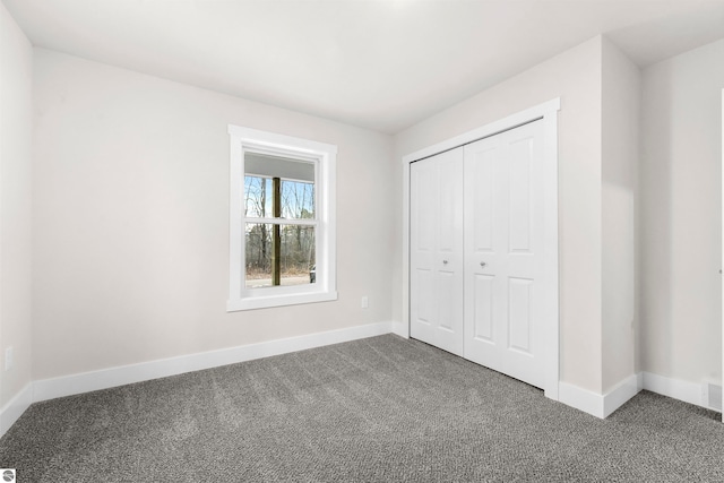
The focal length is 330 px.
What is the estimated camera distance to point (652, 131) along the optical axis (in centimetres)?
241

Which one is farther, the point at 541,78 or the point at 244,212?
the point at 244,212

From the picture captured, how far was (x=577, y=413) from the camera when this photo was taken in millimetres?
2074

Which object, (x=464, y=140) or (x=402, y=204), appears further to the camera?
(x=402, y=204)

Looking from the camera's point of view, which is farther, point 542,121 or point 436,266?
point 436,266

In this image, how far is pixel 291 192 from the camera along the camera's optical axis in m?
3.49

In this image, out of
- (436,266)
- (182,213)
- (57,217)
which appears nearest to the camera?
(57,217)

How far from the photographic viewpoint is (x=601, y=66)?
2096mm

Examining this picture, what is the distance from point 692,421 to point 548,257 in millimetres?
1225

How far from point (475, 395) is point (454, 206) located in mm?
1652

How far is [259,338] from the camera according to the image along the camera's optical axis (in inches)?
122

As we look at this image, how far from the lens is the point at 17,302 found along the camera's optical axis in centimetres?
203

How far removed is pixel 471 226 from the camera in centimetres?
297

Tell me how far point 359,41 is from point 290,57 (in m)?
0.53

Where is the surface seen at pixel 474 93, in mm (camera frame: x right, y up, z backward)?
(984, 1295, -2879)

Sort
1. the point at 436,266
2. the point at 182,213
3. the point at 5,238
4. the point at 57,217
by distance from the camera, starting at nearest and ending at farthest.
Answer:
the point at 5,238
the point at 57,217
the point at 182,213
the point at 436,266

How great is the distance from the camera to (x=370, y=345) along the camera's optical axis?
3.46 m

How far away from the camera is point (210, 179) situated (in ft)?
9.45

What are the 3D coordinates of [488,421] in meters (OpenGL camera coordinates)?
(0.76, -1.08, -1.98)

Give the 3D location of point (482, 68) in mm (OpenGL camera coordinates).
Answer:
(907, 1304, -2480)

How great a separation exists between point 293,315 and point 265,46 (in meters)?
2.31

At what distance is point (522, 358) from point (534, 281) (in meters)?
0.61

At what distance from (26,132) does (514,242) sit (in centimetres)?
348
